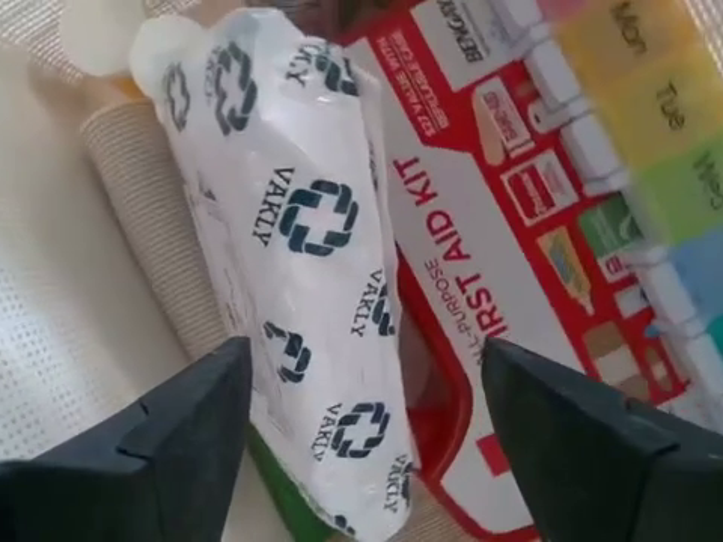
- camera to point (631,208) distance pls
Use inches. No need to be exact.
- Depth: 8 in.
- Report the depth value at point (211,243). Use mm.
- Roughly 162 mm.
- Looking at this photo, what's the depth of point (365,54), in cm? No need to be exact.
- The depth is 21 cm.
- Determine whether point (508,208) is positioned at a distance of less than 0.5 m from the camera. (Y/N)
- Y
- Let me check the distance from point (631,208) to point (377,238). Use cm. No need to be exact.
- The distance is about 11 cm.
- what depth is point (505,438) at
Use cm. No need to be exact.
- It's roughly 10 cm from the lens.
